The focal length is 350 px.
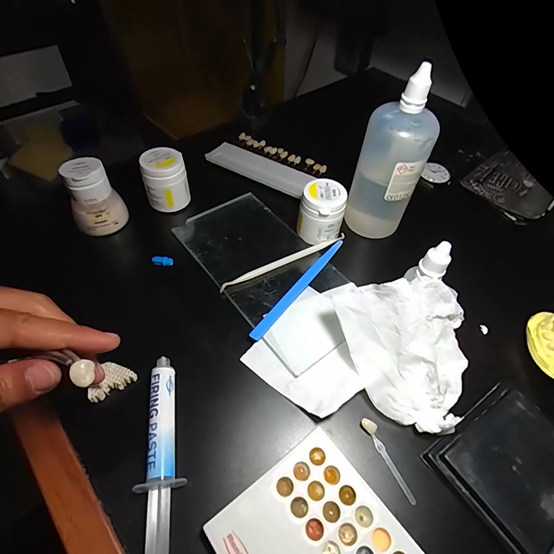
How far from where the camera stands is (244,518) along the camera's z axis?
0.672ft

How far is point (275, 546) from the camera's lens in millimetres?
198

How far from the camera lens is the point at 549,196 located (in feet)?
1.24

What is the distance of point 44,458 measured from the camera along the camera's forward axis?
217 millimetres

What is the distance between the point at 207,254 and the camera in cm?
34.0

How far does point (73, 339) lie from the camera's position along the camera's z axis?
0.18 m

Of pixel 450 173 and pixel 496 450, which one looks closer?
pixel 496 450

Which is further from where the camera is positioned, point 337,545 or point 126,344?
point 126,344

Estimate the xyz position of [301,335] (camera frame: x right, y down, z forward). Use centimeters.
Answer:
(2.1, 4.9, 29.3)

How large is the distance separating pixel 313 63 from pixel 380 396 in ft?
2.09

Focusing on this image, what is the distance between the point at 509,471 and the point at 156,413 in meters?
0.23

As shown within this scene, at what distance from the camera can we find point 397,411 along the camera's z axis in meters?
0.25

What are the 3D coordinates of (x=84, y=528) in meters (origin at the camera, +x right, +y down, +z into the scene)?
(-0.112, 0.146, 0.202)

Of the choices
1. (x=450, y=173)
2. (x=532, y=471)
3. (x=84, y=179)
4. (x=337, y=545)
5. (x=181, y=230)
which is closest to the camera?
(x=337, y=545)

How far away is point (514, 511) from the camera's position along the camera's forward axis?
8.34 inches

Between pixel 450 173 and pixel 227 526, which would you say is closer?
pixel 227 526

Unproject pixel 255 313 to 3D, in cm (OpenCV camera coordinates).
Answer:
(-1.9, 3.2, 30.3)

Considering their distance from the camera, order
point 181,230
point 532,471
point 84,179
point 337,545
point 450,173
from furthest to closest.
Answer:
point 450,173 → point 181,230 → point 84,179 → point 532,471 → point 337,545

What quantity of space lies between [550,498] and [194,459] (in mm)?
330

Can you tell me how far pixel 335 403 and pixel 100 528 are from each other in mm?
161

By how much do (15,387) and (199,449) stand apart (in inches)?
11.20

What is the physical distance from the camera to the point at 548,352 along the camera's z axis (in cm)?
27.8

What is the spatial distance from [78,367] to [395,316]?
20.7cm
